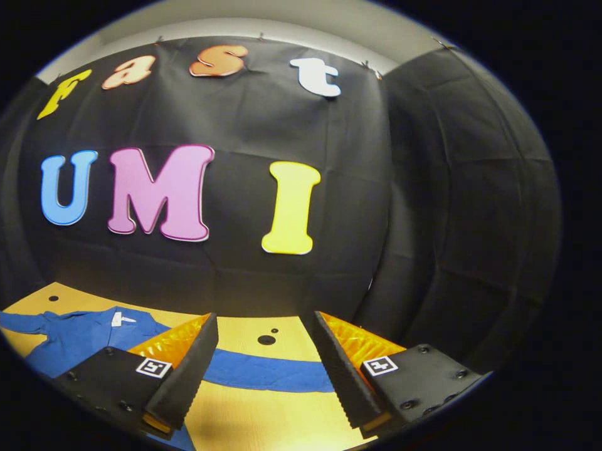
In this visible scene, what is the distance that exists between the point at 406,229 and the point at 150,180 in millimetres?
920

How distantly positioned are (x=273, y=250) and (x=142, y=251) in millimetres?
430

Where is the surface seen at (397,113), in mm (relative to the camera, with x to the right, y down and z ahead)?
(491, -596, 735)

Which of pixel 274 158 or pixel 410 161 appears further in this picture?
pixel 410 161

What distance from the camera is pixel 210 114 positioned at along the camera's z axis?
19.55 inches

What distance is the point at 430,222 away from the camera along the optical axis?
65.8 cm

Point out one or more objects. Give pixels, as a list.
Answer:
- table [249, 419]

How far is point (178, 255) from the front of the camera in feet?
1.73

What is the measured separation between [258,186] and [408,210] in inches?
23.35

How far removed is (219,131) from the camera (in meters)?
0.52

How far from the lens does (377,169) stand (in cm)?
73.5

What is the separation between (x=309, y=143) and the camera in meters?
0.63

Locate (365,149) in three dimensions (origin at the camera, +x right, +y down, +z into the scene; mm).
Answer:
(263, -332, 709)

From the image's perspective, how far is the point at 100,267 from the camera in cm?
43.6

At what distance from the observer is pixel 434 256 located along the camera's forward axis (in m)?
0.62

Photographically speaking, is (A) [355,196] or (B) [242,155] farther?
(A) [355,196]

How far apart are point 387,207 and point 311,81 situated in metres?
0.66

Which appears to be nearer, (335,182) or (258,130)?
(258,130)
